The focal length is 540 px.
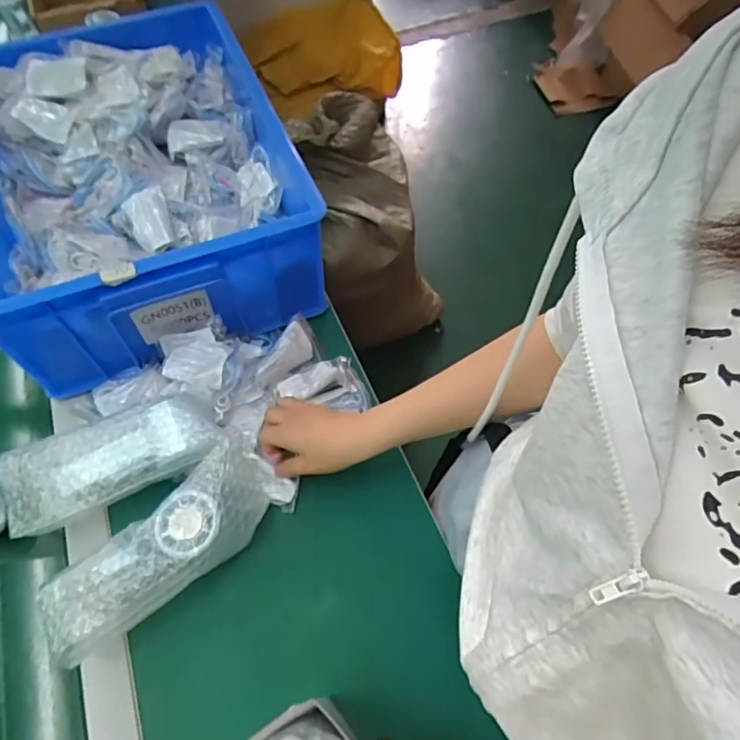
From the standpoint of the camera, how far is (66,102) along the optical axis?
24.99 inches

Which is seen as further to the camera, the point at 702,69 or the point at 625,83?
the point at 625,83

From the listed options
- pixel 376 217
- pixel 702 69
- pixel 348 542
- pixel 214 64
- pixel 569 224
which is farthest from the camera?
pixel 376 217

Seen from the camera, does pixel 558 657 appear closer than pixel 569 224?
Yes

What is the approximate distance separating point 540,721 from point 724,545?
15.8 cm

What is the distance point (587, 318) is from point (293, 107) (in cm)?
189.1

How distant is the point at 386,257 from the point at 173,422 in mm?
754

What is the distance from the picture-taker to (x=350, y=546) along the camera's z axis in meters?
0.527

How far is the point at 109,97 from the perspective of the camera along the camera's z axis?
24.56 inches

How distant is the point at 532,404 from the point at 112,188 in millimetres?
524

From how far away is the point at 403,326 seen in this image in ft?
4.788

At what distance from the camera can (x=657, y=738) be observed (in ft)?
0.802

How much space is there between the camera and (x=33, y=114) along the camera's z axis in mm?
626

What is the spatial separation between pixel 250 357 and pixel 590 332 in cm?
43.3

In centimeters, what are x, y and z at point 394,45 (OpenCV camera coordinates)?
(8.0, -109.8, 183.4)

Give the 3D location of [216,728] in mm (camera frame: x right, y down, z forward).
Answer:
(-128, 297, 450)

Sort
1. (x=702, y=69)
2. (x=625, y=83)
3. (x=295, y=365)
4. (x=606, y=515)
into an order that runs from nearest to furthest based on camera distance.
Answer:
(x=702, y=69) < (x=606, y=515) < (x=295, y=365) < (x=625, y=83)

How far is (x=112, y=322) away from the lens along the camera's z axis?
1.722 feet

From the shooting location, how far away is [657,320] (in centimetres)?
20.1

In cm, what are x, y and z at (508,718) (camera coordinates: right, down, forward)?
(7.3, 18.4, 29.4)

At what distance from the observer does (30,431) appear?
1329mm

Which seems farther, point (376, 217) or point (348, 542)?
point (376, 217)

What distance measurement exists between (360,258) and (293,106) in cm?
103.8
